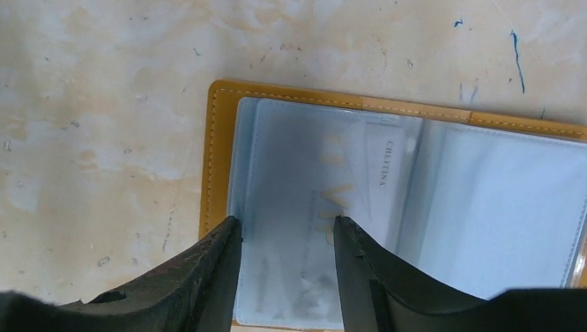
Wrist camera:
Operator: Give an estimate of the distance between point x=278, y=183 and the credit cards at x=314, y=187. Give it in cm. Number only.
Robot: 1.4
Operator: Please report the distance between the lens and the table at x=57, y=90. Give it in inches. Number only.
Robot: 5.8
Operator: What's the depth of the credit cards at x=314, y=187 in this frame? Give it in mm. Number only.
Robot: 146
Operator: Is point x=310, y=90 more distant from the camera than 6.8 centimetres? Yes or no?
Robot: yes
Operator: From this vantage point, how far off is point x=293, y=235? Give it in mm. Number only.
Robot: 150
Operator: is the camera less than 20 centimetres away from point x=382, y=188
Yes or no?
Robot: yes
